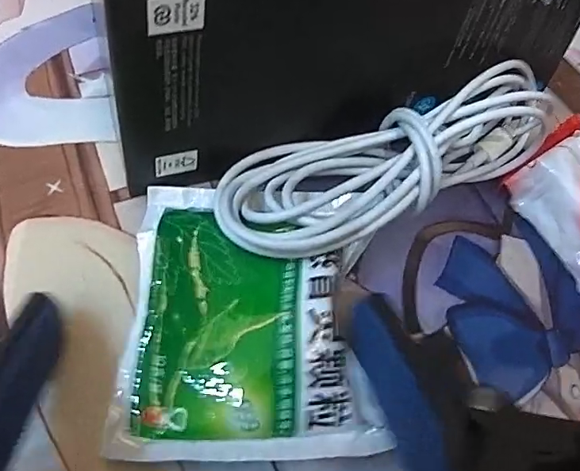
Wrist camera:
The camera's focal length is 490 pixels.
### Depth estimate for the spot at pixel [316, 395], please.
0.110 m

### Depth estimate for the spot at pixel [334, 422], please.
0.110 m

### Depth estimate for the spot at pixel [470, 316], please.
0.143 m

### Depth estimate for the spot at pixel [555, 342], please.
0.143 m

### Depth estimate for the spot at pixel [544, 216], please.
0.158 m

